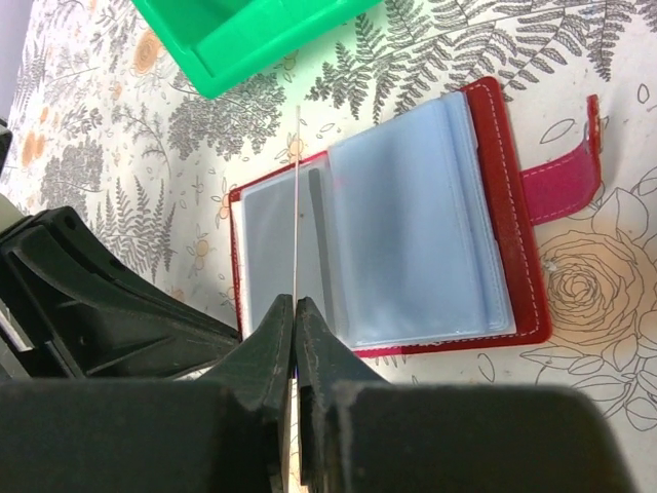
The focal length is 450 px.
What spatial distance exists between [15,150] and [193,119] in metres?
0.410

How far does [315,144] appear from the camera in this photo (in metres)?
0.238

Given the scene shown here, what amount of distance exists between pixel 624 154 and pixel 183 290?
249mm

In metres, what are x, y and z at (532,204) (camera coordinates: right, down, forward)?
(0.075, -0.015, 0.169)

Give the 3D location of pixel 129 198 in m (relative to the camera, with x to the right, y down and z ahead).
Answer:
(-0.164, -0.039, 0.354)

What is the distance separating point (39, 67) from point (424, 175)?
579 millimetres

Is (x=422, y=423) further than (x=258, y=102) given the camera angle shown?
No

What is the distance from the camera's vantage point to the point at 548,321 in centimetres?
15.9

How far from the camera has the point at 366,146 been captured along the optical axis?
0.661 feet

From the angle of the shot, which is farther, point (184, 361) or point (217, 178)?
point (217, 178)

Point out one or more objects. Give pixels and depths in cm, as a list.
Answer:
- thin sheet (297, 195): 22.8 cm
- pink strap (563, 180): 16.4 cm

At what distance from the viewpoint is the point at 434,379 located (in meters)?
0.183

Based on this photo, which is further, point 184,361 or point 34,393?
point 184,361

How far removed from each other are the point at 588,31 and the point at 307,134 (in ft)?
0.430

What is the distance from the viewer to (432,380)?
18.3 cm

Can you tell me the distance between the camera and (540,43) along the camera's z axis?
0.175 meters

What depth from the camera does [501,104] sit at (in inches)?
6.96

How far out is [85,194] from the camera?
16.06 inches
